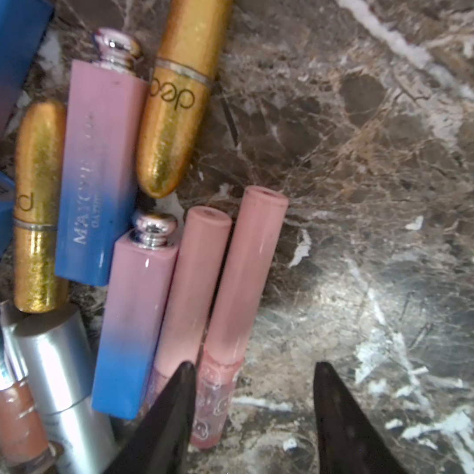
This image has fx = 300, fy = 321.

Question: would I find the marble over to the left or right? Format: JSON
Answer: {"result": "right"}

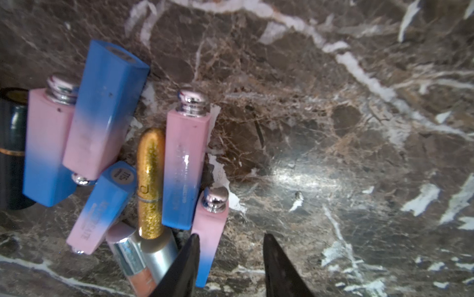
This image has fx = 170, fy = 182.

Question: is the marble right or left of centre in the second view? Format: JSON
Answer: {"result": "right"}

